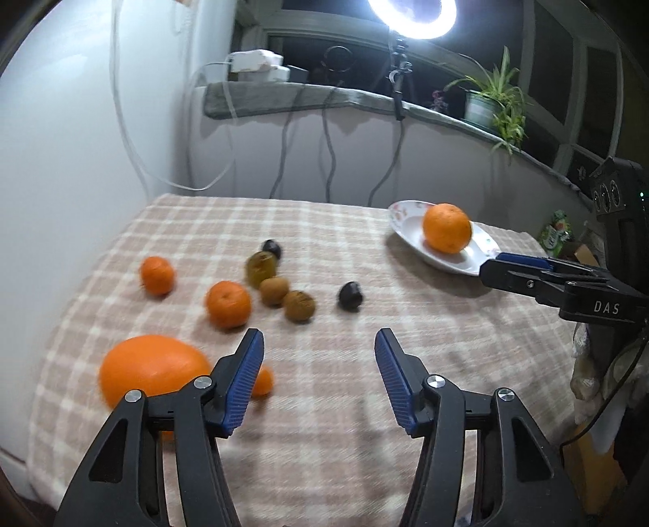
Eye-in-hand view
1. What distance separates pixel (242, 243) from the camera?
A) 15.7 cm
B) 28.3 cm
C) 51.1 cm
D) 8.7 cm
B
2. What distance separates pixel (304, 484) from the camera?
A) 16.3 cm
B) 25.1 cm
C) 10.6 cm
C
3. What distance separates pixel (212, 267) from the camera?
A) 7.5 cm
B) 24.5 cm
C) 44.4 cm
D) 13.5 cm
B
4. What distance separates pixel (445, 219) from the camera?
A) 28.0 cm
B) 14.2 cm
A
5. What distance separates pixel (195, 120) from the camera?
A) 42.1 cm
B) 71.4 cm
A
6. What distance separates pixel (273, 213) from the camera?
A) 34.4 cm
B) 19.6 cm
A
